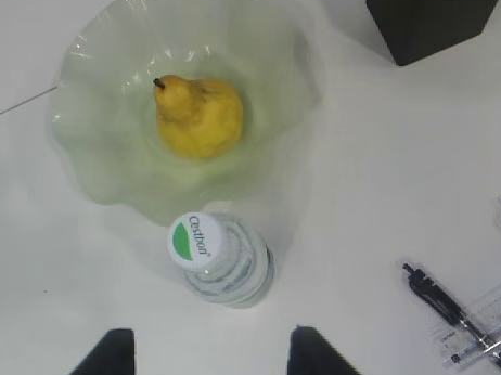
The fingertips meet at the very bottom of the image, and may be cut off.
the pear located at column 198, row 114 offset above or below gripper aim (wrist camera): 5 mm up
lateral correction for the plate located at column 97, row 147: 96 mm left
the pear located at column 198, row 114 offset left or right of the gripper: 5 mm left
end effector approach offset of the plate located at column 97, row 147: 363 mm
